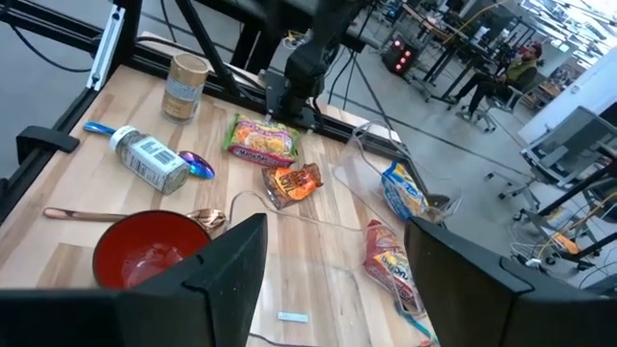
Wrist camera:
A hand reaching in from which edge of the photo is less likely to knock the jar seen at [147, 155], left or right?
A. left
B. right
-> B. right
If a vertical line through the gripper splits the frame and I delete the piece holding the jar, is it the right or left piece that gets deleted?
A. right
B. left
-> B. left
If I push the white cap seen at [127, 128] from its left side, will it move away from the centre or toward the centre of the photo?
A. away from the centre
B. toward the centre
-> B. toward the centre
